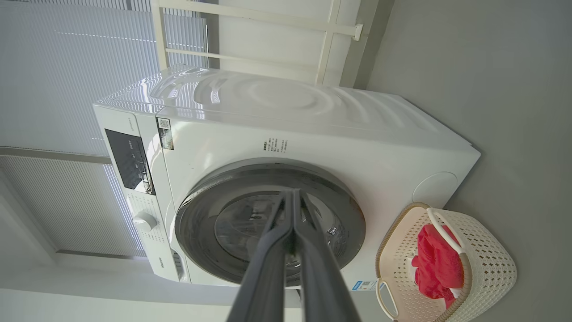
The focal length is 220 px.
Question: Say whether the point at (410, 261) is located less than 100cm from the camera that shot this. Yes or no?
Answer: Yes

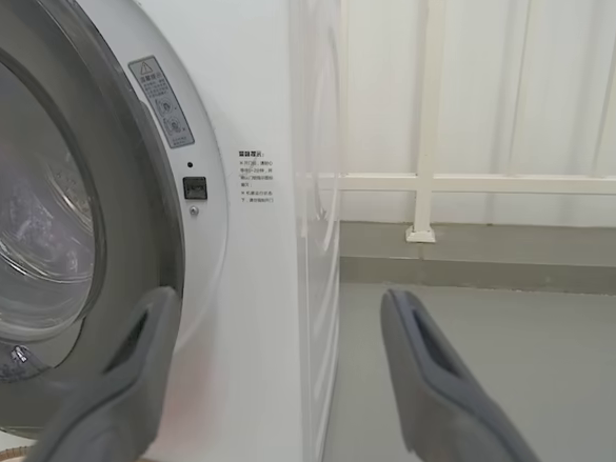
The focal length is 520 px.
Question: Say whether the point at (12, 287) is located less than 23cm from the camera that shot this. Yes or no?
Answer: No

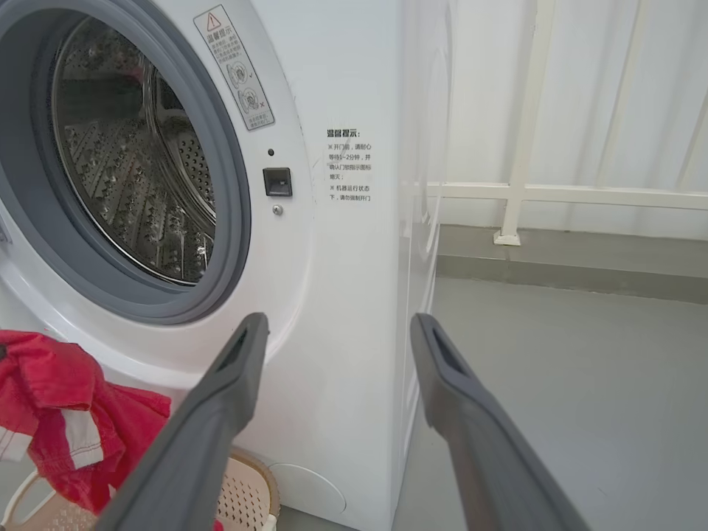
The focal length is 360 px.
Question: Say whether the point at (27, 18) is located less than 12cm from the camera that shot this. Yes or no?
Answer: No

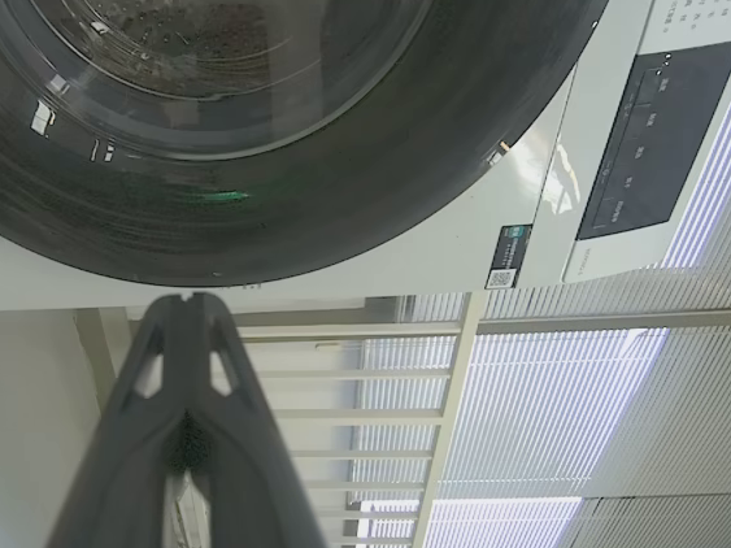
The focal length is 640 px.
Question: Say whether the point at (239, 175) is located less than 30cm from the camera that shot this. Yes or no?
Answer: No

